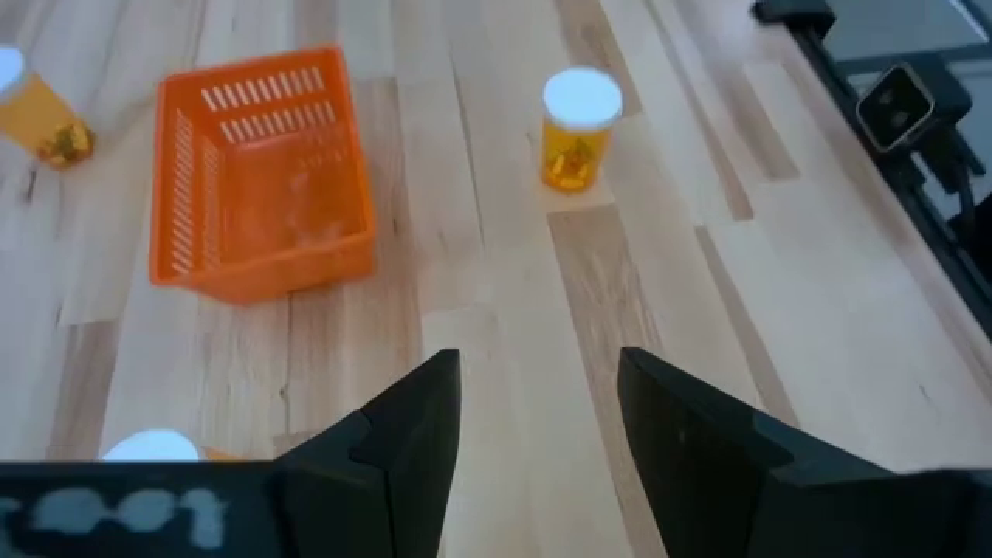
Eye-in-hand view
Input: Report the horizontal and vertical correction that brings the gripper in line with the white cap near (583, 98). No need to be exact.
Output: Right by 4 cm, then up by 6 cm
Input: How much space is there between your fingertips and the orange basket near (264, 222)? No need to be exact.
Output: About 27 cm
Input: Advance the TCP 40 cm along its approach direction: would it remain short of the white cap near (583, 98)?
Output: No
